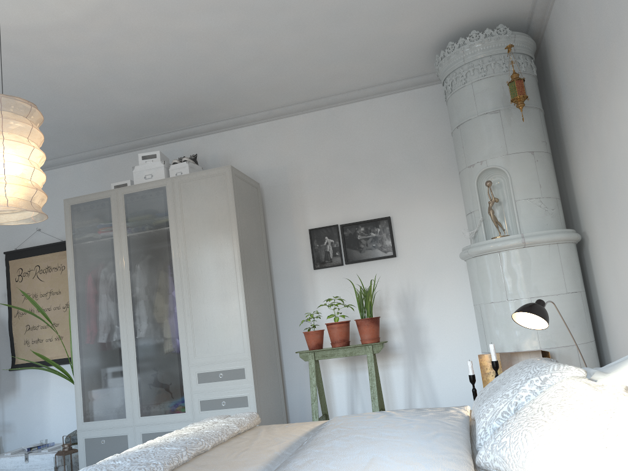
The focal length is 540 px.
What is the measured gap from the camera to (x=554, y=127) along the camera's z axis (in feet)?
13.0

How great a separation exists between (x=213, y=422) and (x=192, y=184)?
2194mm

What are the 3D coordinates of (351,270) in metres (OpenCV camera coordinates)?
(0.31, 0.21, 4.42)

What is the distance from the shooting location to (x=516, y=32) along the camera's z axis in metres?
3.63

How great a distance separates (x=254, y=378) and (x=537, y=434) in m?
2.81

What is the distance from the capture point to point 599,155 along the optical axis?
118 inches

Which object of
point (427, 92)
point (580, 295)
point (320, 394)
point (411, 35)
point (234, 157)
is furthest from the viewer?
point (234, 157)

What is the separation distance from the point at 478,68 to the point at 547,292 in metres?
1.54

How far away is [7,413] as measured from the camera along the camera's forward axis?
508 cm

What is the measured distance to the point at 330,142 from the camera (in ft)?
15.1

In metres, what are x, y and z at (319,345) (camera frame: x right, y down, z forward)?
(0.04, 0.72, 3.91)

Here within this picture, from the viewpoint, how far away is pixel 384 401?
13.9 feet

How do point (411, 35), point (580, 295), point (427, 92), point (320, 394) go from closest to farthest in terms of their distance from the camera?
1. point (580, 295)
2. point (411, 35)
3. point (320, 394)
4. point (427, 92)

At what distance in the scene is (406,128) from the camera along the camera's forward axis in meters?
4.44

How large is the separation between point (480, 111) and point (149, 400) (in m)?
4.92

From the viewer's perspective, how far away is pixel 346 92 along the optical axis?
4.51 meters

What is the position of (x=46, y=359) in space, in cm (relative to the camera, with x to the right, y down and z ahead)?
(-215, 92, 438)

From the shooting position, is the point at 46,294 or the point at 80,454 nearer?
the point at 80,454

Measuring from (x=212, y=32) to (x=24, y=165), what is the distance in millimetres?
1535

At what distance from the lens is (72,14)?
120 inches

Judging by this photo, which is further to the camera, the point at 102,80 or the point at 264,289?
the point at 264,289

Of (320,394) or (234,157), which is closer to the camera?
(320,394)

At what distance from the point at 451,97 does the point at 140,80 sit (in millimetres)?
2211
